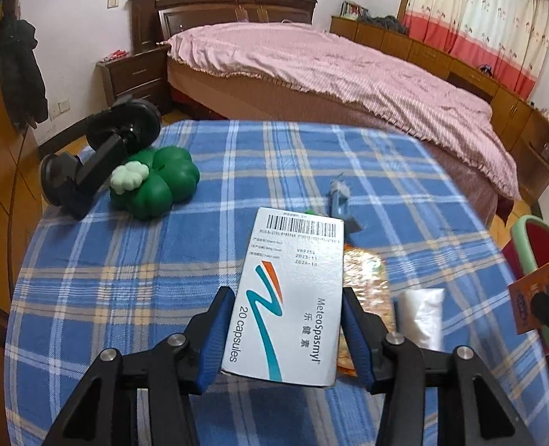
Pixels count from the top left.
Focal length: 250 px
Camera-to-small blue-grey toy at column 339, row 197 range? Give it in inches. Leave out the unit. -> 9.1
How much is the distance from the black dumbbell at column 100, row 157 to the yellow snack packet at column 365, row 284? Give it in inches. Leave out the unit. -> 10.7
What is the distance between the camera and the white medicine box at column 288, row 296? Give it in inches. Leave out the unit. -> 4.2
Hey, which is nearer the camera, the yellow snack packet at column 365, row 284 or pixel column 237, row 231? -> yellow snack packet at column 365, row 284
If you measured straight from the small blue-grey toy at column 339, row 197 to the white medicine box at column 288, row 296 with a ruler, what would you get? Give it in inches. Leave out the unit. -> 5.9
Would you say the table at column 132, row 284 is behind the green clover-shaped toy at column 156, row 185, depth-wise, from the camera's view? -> No
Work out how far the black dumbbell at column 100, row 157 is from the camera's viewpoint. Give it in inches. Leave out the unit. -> 7.9
